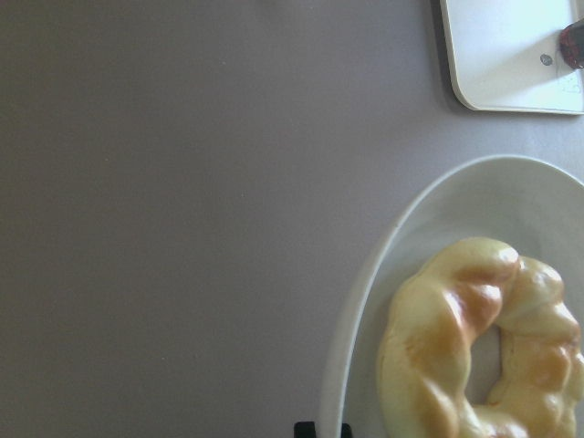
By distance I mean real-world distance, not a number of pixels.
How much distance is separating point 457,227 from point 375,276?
6.8 centimetres

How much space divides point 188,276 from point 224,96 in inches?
5.78

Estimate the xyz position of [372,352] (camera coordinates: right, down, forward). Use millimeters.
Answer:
(32, 52, 169)

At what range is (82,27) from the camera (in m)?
0.296

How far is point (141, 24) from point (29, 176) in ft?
0.451

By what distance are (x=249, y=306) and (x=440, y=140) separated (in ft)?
0.888

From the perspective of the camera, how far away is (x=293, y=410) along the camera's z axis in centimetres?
35.5

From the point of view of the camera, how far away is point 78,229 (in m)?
0.288

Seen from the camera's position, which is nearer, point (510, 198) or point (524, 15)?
point (510, 198)

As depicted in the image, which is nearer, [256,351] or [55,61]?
[55,61]

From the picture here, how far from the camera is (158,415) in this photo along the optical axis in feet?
1.001

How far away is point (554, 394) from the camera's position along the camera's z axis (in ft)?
0.605

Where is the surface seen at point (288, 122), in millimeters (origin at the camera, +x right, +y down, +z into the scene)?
(-3, -86, 369)

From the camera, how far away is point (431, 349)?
0.180 meters

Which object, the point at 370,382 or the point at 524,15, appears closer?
the point at 370,382

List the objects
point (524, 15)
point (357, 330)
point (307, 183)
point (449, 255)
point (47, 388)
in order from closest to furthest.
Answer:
point (357, 330) < point (449, 255) < point (47, 388) < point (307, 183) < point (524, 15)

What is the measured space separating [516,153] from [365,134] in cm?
22.4

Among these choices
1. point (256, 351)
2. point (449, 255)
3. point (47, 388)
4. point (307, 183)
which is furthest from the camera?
point (307, 183)

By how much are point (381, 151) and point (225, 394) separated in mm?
261

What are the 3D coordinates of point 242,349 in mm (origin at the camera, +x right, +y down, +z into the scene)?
(-40, 101, 338)

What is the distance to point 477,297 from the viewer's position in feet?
0.592

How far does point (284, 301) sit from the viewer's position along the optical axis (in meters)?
0.357

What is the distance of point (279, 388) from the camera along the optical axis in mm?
351
